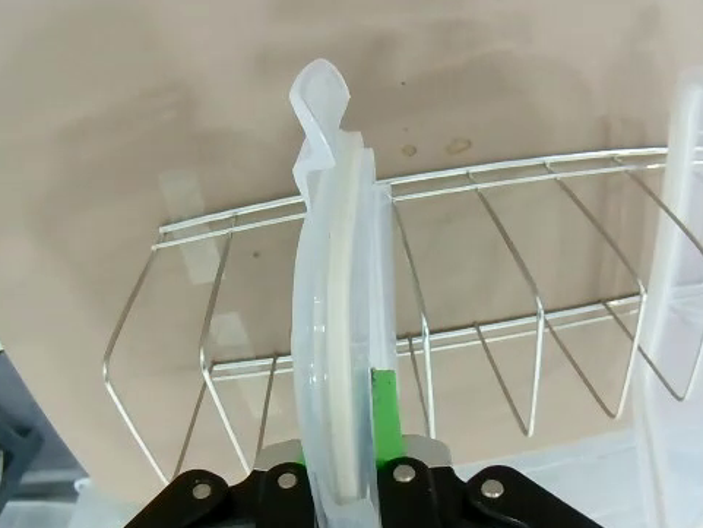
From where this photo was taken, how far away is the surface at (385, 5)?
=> 206 millimeters or so.
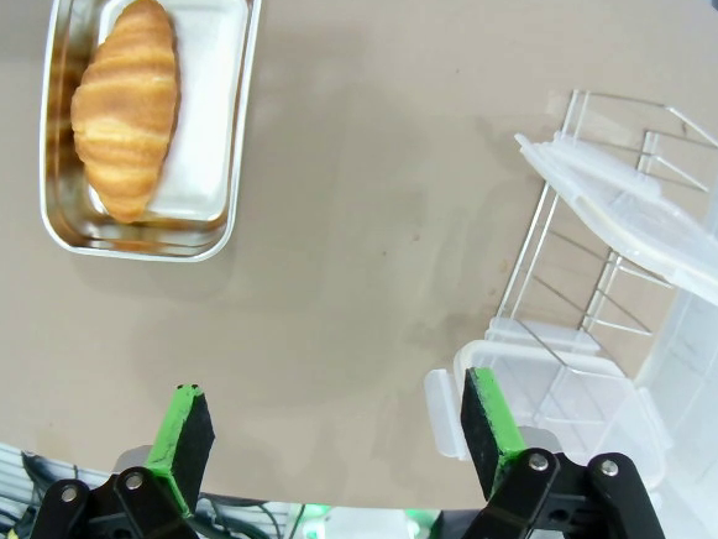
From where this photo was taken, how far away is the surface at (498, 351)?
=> 334 millimeters or so.
